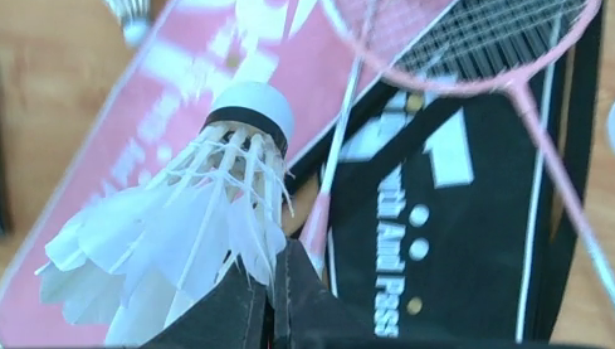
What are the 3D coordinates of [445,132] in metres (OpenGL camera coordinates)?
(0.100, 0.030, -0.402)

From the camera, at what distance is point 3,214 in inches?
17.07

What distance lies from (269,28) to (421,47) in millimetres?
114

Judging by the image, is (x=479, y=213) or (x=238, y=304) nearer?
(x=238, y=304)

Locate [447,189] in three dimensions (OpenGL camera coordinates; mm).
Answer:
(98, -11, -390)

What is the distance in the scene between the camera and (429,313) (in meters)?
0.36

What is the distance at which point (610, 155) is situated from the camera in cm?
39.3

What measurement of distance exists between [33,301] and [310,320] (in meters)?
0.38

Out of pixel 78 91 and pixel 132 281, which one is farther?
pixel 78 91

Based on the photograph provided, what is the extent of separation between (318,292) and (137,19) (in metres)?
0.40

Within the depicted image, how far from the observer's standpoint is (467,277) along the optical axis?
36.8 centimetres

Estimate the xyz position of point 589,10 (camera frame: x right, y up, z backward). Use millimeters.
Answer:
(193, 112, -384)

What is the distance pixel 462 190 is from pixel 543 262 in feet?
0.23

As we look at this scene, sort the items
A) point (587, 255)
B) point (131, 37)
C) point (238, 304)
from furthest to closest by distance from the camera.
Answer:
1. point (131, 37)
2. point (587, 255)
3. point (238, 304)

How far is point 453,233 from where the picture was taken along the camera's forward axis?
0.38 meters

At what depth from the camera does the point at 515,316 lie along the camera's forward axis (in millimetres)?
356

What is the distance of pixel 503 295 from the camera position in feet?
1.19

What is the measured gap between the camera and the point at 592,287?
0.38 m

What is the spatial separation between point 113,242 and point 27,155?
1.295ft

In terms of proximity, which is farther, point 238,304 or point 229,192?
point 229,192

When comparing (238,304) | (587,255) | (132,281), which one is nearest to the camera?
(238,304)

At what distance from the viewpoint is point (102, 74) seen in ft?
1.52

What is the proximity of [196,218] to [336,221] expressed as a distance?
0.28 meters
